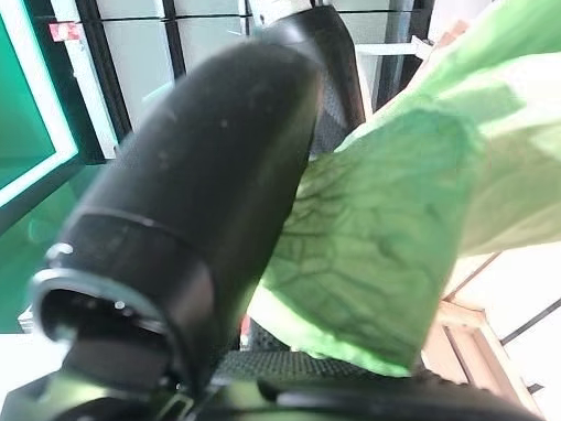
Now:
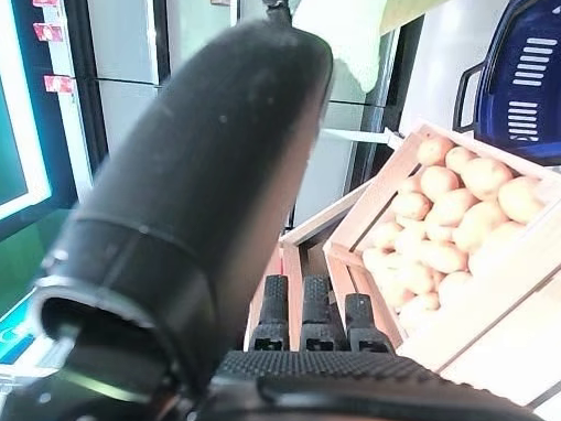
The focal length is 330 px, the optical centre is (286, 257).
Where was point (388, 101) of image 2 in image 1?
[415, 5]
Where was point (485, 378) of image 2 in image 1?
[523, 274]
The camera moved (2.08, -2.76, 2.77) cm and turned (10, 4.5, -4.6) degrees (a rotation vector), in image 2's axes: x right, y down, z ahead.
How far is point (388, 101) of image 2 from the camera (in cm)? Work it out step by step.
In image 1: (415, 5)
Lens distortion: small
Corrected for the turn = (415, 5) rotated by (-10, -4.5, 4.6) degrees = (390, 100)
Parallax in x = 390 − 388 = 2 px, too small to triangulate
Depth ≈ 150.2 cm
